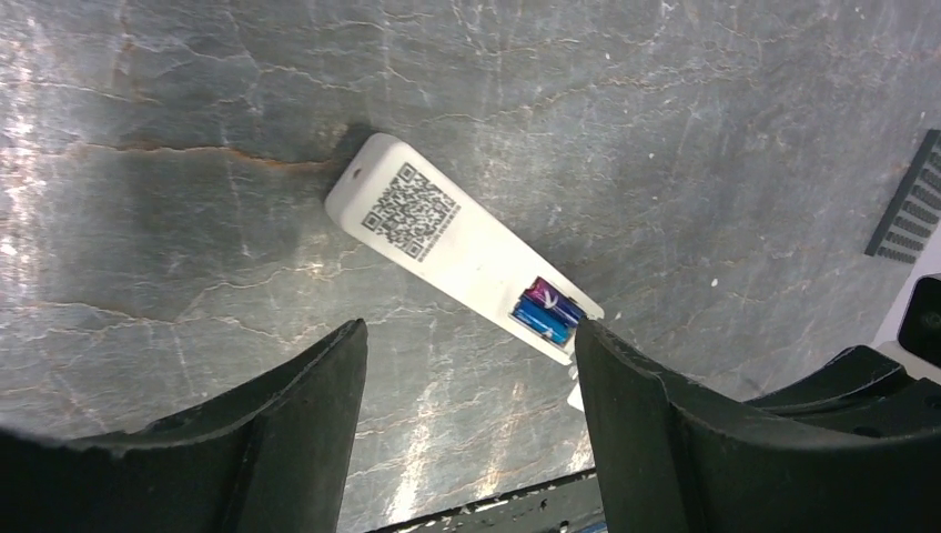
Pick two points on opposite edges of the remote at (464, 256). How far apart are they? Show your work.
True size: about 3.5 cm
Edge pixels: (442, 291), (492, 215)
Size in the image = sqrt((492 - 442)^2 + (291 - 215)^2) = 91 px
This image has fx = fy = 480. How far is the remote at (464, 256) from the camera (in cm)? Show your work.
Distance = focal length * true size / size in the image = 480 * 3.5 / 91 = 18.5 cm
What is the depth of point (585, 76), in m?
0.207
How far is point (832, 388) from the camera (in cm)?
21.3
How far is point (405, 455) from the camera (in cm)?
23.9
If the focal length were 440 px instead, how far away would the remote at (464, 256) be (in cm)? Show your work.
Distance = focal length * true size / size in the image = 440 * 3.5 / 91 = 16.9 cm
